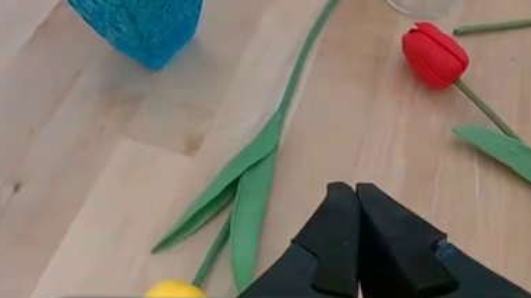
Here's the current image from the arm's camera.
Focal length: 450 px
Question: Please work out how wide the bloom at pixel (x=435, y=53) is.
1. 0.04 metres
2. 0.03 metres
Answer: 1

Question: How far apart, point to point, are the leaf at pixel (x=509, y=151) and the bloom at pixel (x=435, y=53)?
1. 0.08 metres
2. 0.01 metres
3. 0.04 metres
4. 0.02 metres
Answer: 1

Question: Please report the distance between the lens and the bloom at pixel (x=435, y=53).
1. 0.53 metres
2. 0.29 metres
3. 0.99 metres
Answer: 2

